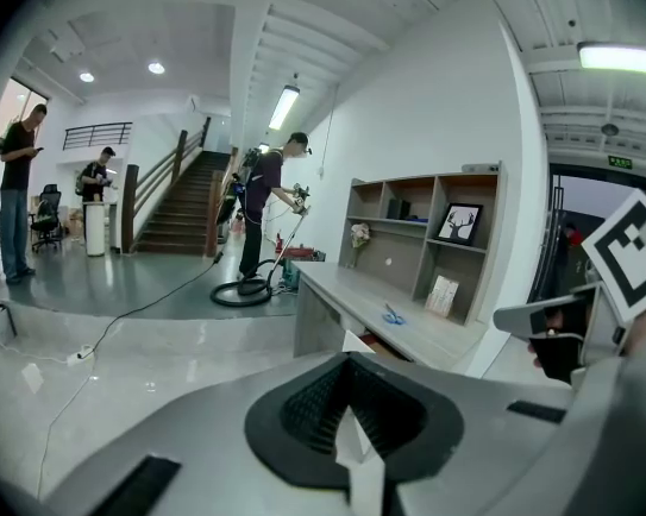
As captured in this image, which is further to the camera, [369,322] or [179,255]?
[179,255]

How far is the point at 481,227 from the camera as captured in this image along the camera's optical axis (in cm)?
55.5

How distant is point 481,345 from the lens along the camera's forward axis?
519mm

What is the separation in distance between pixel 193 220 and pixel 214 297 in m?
2.19

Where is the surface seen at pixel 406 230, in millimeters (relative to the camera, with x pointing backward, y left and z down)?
(-883, -437, -152)

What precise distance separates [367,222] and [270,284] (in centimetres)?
111.2

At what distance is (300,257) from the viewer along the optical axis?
174.6 cm

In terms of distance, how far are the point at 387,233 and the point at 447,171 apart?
1.558 ft

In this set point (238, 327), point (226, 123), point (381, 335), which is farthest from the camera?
point (226, 123)

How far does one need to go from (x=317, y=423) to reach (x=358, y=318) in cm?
49.3

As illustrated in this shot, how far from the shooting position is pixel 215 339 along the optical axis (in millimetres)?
1111

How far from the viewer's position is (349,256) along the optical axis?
1.18 meters

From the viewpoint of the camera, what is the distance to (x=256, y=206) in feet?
5.18

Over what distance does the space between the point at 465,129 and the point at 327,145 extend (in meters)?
1.65

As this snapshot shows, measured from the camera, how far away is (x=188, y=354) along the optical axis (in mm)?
1040

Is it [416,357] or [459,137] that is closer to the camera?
[416,357]

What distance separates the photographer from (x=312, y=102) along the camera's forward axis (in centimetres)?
225.1

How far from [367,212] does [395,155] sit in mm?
424

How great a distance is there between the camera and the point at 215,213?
8.116 feet

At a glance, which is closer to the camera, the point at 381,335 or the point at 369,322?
the point at 381,335

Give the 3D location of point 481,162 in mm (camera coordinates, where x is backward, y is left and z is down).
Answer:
(-543, -657, -420)

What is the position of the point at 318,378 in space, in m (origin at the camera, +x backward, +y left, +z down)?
(-0.075, 0.003, 0.057)

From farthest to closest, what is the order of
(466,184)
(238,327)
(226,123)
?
(226,123)
(238,327)
(466,184)
